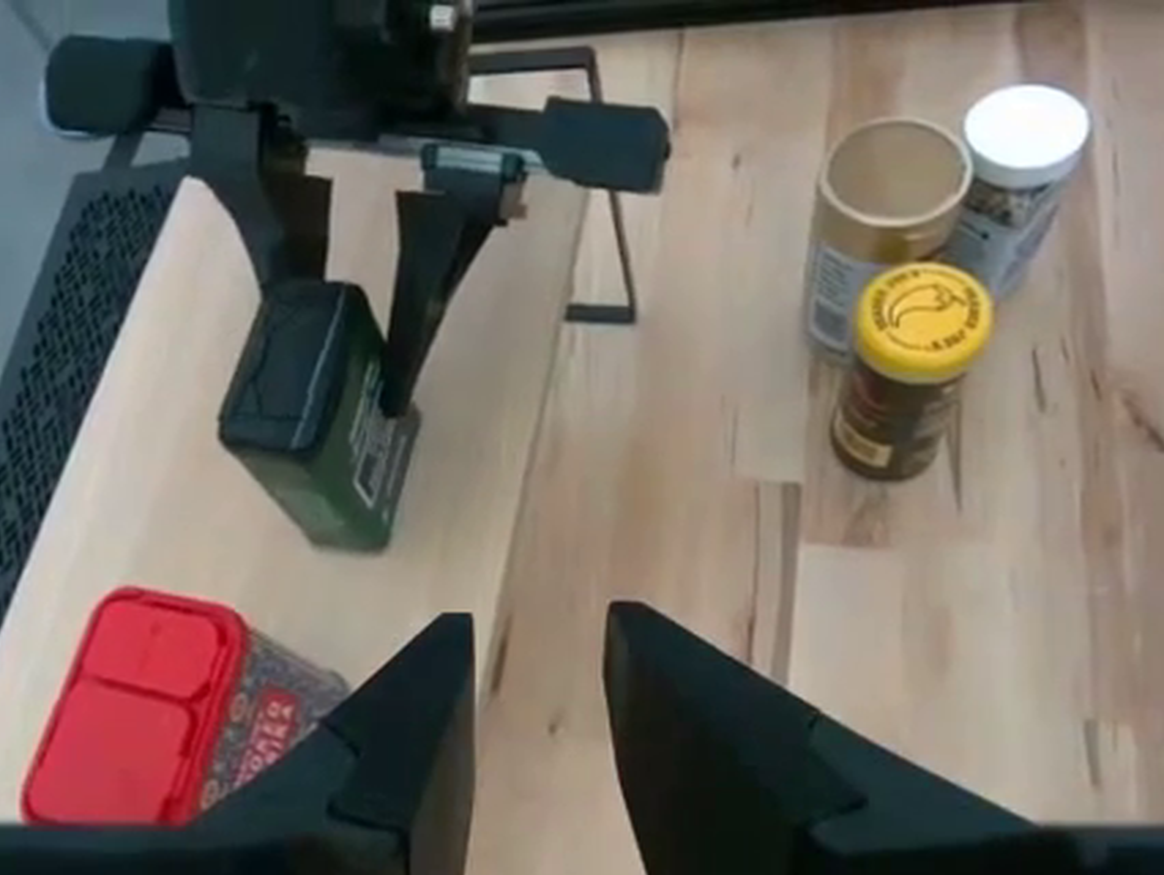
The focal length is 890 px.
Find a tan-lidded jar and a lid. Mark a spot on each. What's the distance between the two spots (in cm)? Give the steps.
Tan-lidded jar: pixel (894, 181), depth ≈ 36.6 cm
Lid: pixel (924, 315), depth ≈ 33.8 cm
Offset in the image plane ≈ 6.2 cm
Depth offset = 36.6 - 33.8 = 2.8 cm
Distance = √(offset in the image plane² + depth offset²) = √(6.2² + 2.8²) = 6.8 cm
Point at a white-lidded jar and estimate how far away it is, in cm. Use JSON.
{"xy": [1028, 124], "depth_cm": 36.0}
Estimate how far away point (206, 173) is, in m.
0.26
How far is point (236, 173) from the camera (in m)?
0.26
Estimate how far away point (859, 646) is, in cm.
39.9
